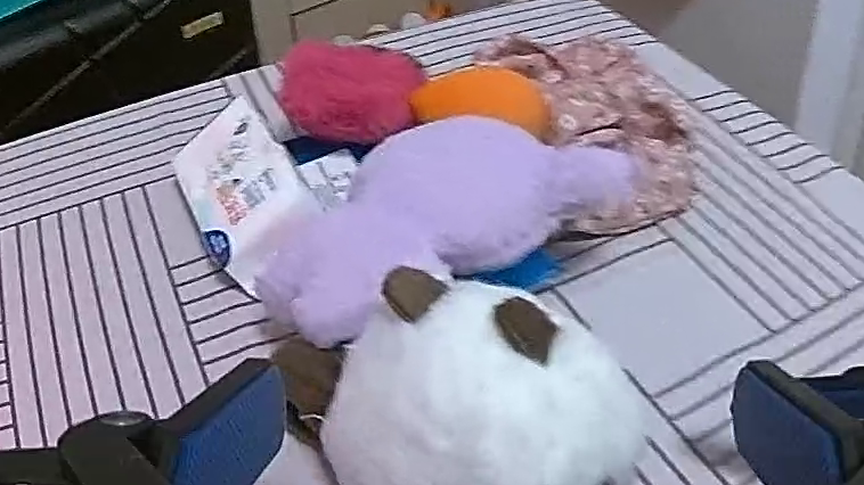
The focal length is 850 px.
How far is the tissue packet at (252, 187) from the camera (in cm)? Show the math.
True size ≈ 4.7 cm
Edges: (201, 240), (288, 152)
Apparent size = √((288 - 201)² + (240 - 152)²) = 124 px
Depth = focal length · true size / apparent size = 850 · 4.7 / 124 = 32.2 cm
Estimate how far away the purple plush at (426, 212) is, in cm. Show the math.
True size ≈ 11.0 cm
Edges: (257, 294), (565, 146)
Apparent size = √((565 - 257)² + (294 - 146)²) = 342 px
Depth = focal length · true size / apparent size = 850 · 11.0 / 342 = 27.3 cm
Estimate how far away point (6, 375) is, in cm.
26.3
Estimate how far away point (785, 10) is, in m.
0.911
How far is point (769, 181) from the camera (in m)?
0.361
